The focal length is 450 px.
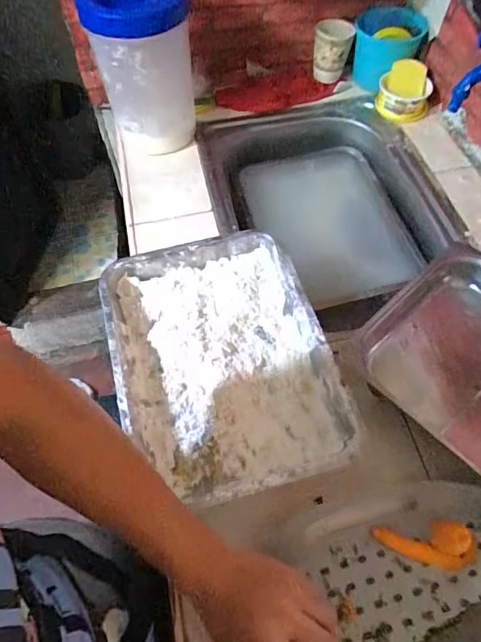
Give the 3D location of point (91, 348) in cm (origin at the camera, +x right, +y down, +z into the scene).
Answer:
(-51.9, 9.5, 156.2)

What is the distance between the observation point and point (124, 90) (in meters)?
0.795

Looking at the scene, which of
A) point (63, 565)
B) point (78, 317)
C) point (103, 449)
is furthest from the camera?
point (78, 317)

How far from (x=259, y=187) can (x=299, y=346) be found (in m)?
0.451

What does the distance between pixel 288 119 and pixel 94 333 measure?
0.939m

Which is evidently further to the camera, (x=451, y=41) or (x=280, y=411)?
(x=451, y=41)

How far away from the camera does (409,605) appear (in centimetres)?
45.2

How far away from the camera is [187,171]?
0.808 m

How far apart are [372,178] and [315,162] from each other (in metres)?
0.122

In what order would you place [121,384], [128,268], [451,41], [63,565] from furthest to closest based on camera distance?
[451,41] > [128,268] > [121,384] > [63,565]

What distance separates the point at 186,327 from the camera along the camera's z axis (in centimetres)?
61.9

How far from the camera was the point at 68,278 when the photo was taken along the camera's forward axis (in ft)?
4.834

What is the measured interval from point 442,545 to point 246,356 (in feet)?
0.990

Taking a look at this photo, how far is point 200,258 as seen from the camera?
0.666 metres

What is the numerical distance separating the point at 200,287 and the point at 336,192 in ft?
1.420

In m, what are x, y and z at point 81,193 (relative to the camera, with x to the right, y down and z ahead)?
(-0.594, -0.474, 1.672)

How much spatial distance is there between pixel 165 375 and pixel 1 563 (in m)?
0.334

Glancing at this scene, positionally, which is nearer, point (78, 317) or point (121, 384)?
point (121, 384)

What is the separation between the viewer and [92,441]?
36.6 cm

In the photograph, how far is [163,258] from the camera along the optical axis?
25.70 inches

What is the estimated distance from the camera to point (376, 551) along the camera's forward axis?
478mm

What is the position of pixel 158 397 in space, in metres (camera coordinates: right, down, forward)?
(-0.105, 0.098, 0.574)

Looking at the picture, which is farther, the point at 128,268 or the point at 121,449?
the point at 128,268
